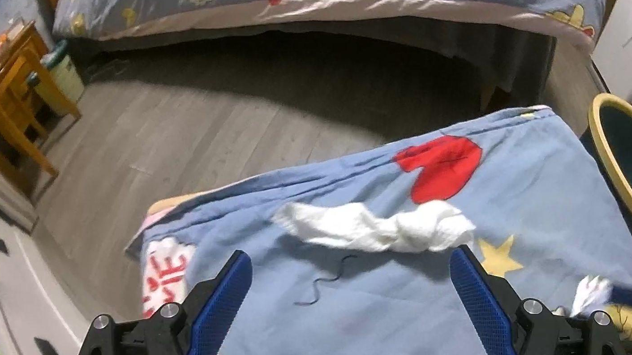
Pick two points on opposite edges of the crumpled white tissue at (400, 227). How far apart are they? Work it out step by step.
Physical size ~ 14.1 cm
Endpoints: (283, 229), (475, 226)
Size in the image = sqrt((475 - 283)**2 + (229 - 226)**2) = 192 px
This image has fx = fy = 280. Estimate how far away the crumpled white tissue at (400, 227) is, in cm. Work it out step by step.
Depth = focal length * physical size / size in the image = 280 * 14.1 / 192 = 20.6 cm
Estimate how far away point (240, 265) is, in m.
0.10
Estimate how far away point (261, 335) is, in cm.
17.3
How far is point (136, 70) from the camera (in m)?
0.76
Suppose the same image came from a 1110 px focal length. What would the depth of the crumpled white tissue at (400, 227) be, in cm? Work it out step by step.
Depth = focal length * physical size / size in the image = 1110 * 14.1 / 192 = 81.5 cm
